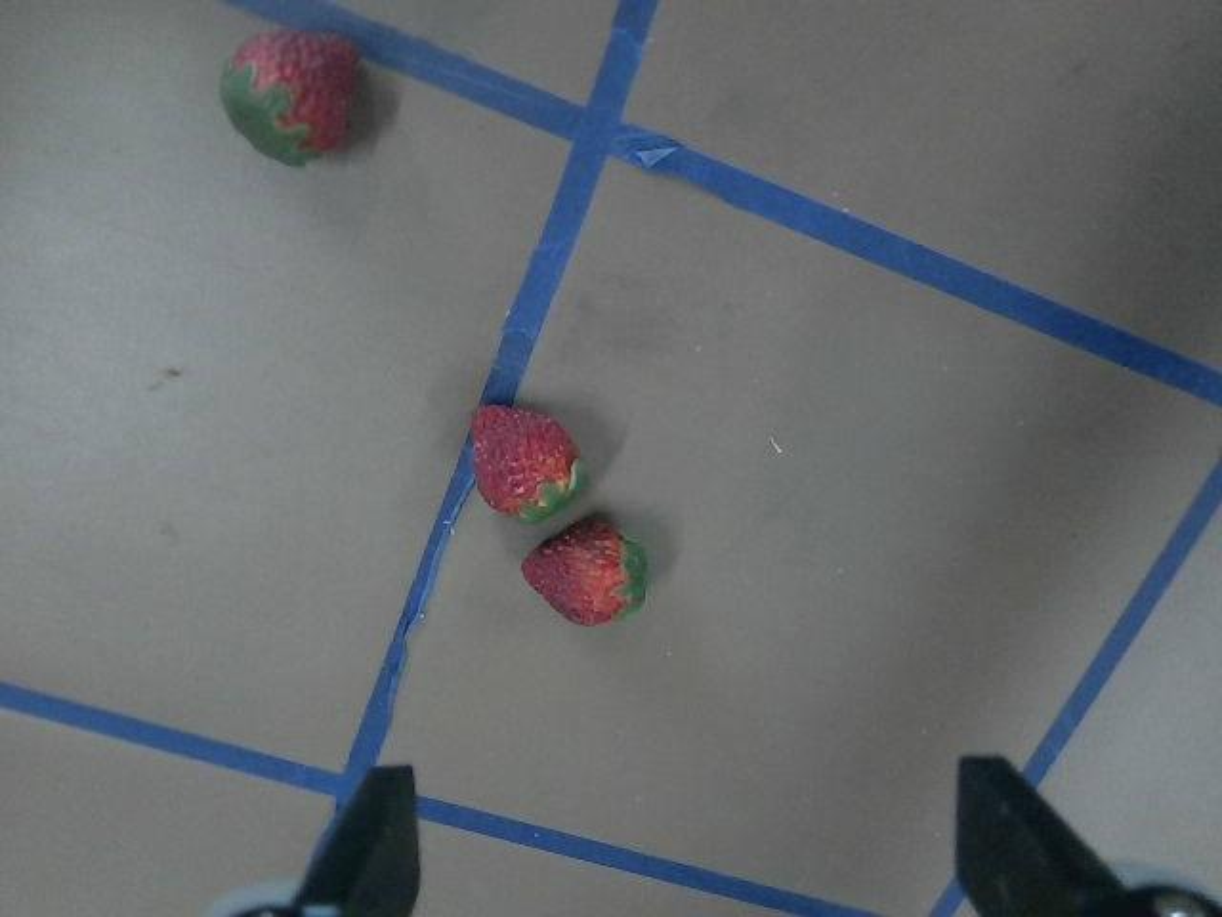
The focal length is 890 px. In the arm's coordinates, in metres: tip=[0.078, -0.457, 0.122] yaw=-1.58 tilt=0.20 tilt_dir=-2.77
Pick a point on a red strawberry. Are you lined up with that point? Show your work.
Red strawberry: at (291, 81)
Spot straight below the gripper: (628, 548)
Gap right in the picture ≈ -0.080 m
Gap up in the picture ≈ 0.131 m
Picture right, in the arm's axes = (cos(yaw), sin(yaw)) = (cos(-1.58), sin(-1.58)) = (-0.009, -1.000)
Picture up, in the arm's axes = (-sin(yaw), cos(yaw)) = (1.000, -0.009)
Move = gap right * picture right + gap up * picture up = -0.080 * (-0.009, -1.000) + 0.131 * (1.000, -0.009) = (0.132, 0.079) m
Goal = tip + move = (0.078, -0.457) + (0.132, 0.079) = (0.210, -0.378) m
Length of the move = sqrt(0.132^2 + 0.079^2) = 0.154 m
Lined up (within 0.02 m)? 0.154 >= 0.02, so no
